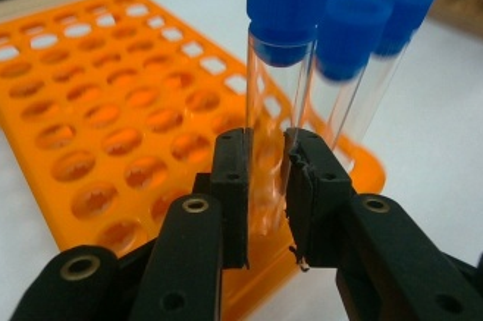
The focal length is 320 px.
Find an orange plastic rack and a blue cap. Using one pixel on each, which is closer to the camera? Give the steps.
Orange plastic rack: pixel (113, 90), depth ≈ 17.1 cm
Blue cap: pixel (351, 25), depth ≈ 7.1 cm
Comparison: 7.1 < 17.1
Closer to the camera: blue cap
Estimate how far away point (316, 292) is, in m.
0.148
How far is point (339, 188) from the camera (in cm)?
7.5
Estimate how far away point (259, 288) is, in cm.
10.8
